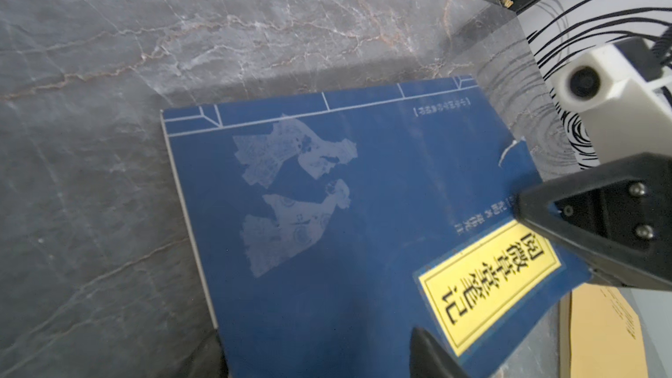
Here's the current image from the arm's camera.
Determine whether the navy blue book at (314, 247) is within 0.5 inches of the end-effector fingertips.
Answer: No
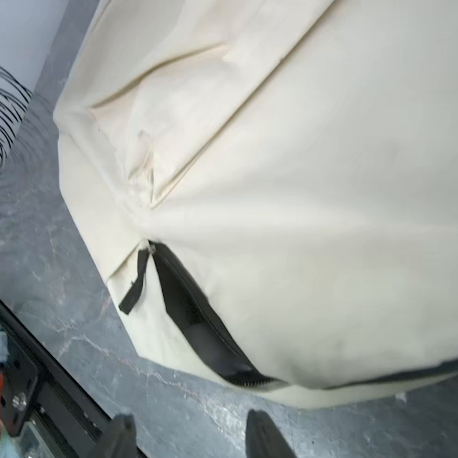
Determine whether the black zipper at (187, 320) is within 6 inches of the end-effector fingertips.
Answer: Yes
